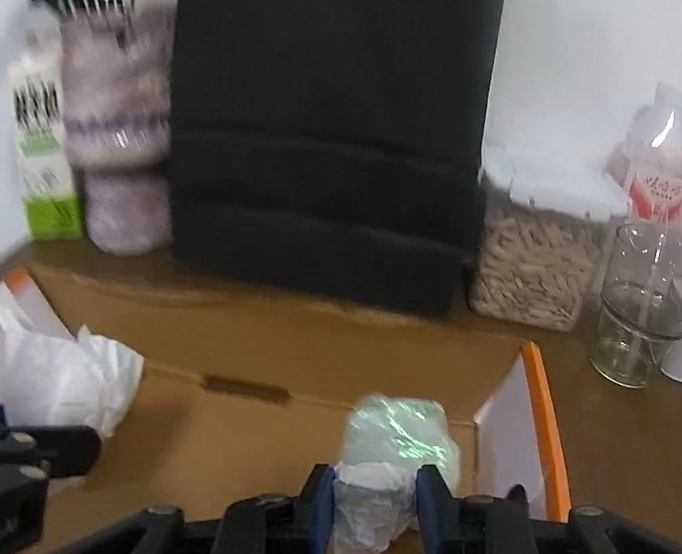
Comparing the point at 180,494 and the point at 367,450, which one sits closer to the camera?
the point at 367,450

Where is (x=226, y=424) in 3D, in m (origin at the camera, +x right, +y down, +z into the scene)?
(-0.070, 0.087, 0.288)

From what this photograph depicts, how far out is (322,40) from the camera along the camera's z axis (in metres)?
0.342

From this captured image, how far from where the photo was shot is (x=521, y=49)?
40.0cm

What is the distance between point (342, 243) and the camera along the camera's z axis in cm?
40.7

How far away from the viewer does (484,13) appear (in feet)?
0.957

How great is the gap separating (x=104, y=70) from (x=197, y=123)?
10.4cm

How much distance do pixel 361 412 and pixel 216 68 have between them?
0.971 feet

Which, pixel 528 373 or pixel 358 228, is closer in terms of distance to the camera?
pixel 528 373

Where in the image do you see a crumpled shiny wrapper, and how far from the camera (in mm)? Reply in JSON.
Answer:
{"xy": [398, 431], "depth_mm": 209}

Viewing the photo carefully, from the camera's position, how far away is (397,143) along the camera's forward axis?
359mm

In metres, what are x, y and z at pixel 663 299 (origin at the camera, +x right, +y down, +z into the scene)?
(0.255, 0.009, 0.342)

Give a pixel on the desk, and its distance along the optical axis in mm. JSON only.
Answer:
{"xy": [678, 478], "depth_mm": 259}

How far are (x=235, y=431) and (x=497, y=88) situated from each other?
362mm

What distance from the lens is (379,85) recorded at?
0.344 m

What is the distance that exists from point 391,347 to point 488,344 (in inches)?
2.13

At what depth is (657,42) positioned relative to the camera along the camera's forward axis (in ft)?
1.160

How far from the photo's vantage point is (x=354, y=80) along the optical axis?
348mm

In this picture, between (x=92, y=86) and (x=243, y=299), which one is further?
(x=92, y=86)
